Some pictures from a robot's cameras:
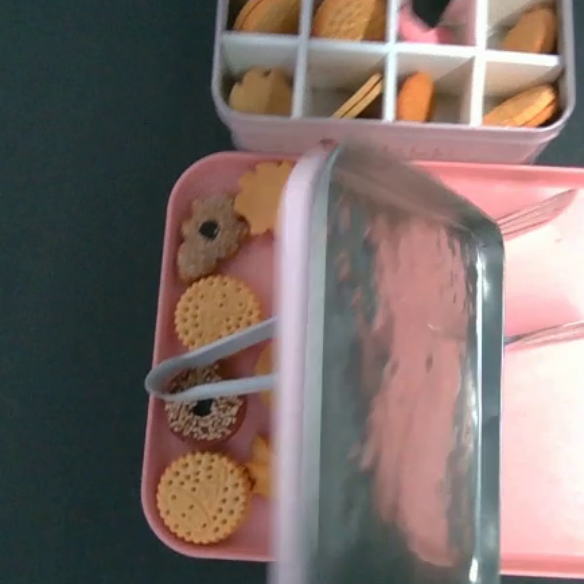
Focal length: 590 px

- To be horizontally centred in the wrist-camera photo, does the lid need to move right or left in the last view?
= left
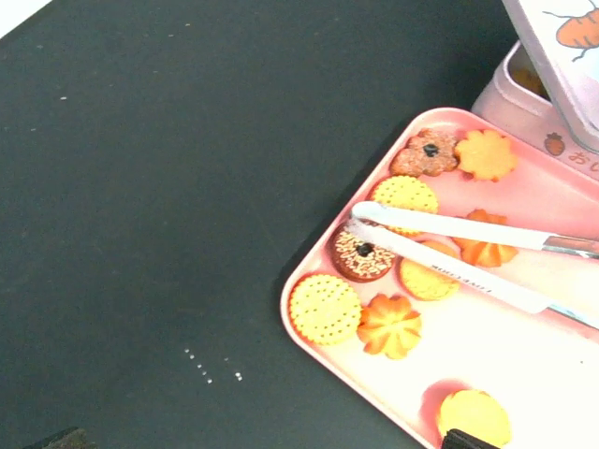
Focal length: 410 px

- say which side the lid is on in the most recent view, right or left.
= right
